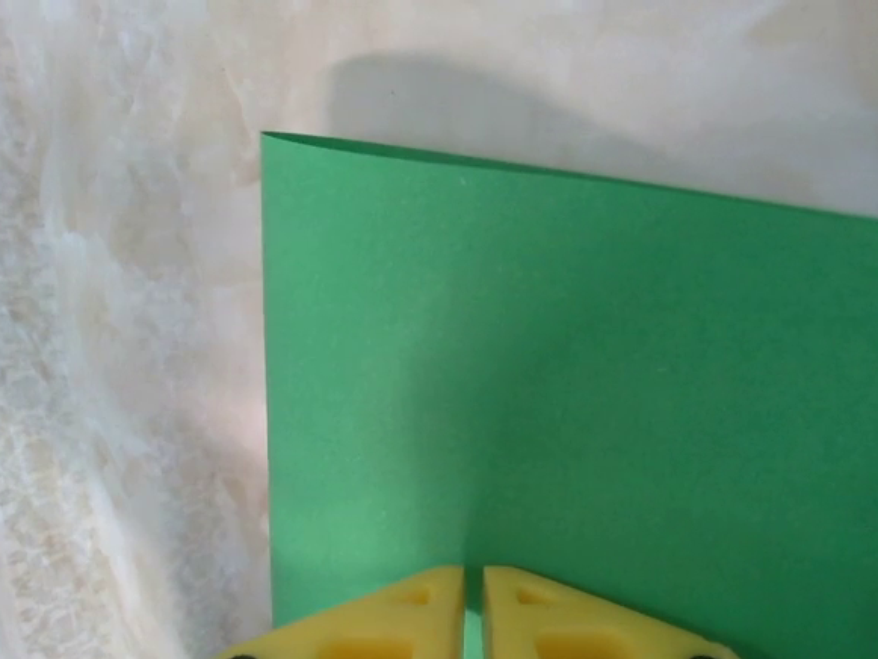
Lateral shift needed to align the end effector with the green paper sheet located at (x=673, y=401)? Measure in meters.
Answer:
About 0.023 meters to the right.
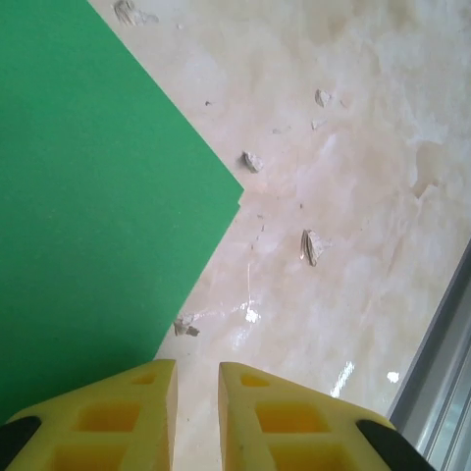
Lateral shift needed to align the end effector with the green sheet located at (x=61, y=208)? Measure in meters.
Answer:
About 0.031 meters to the left.
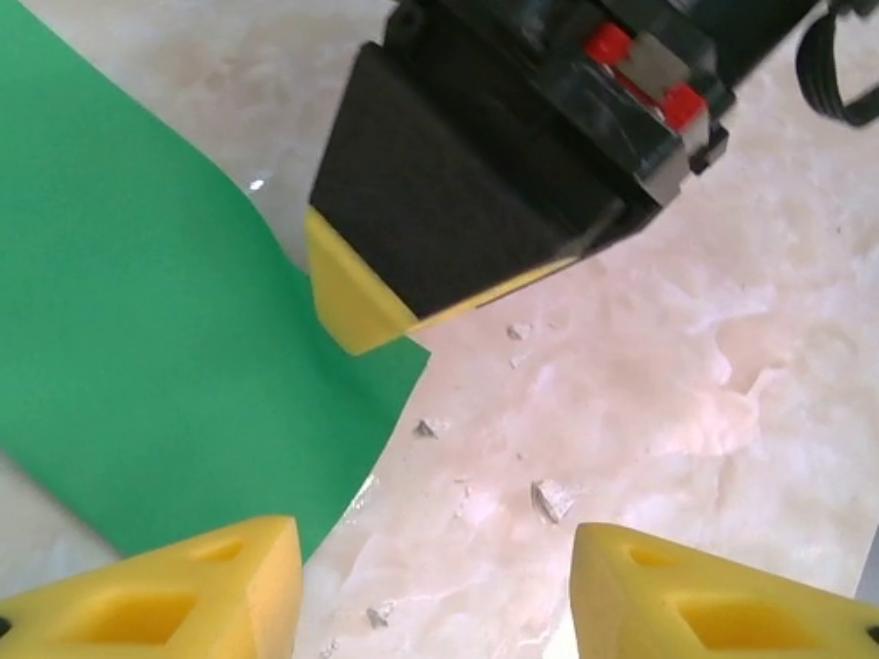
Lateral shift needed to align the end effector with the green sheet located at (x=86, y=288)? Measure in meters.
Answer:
About 0.100 meters to the left.
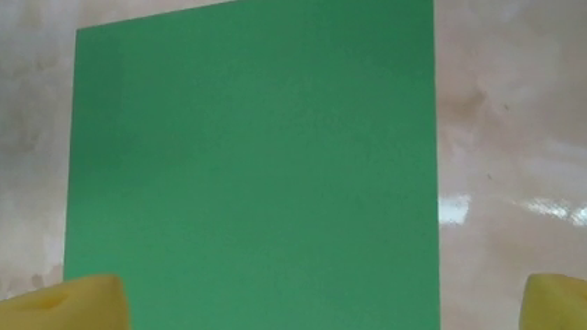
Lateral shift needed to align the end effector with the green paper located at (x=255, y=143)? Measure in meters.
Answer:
About 0.026 meters to the left.
